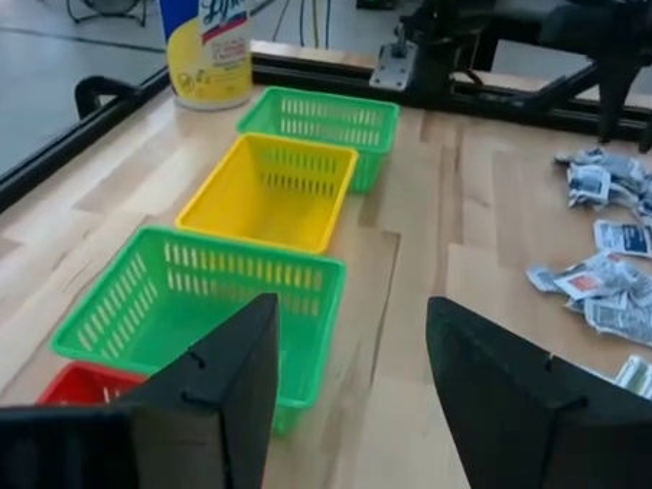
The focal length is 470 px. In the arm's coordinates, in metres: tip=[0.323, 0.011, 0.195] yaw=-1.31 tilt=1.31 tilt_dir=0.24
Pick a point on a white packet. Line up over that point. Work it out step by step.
White packet: at (623, 238)
Where the gripper would land: below the picture
Error right in the picture ≈ 0.293 m
Error up in the picture ≈ 0.277 m
Picture right, in the arm's axes = (cos(yaw), sin(yaw)) = (cos(-1.31), sin(-1.31)) = (0.258, -0.966)
Picture up, in the arm's axes = (-sin(yaw), cos(yaw)) = (0.966, 0.258)
Move = error right × picture right + error up × picture up = 0.293 × (0.258, -0.966) + 0.277 × (0.966, 0.258) = (0.343, -0.212) m
New position = tip + move = (0.323, 0.011) + (0.343, -0.212) = (0.666, -0.201) m
Length of the move = √(0.343² + (-0.212)²) = 0.403 m
Lined up before moving (within 0.02 m)? 0.403 ≥ 0.02, so no
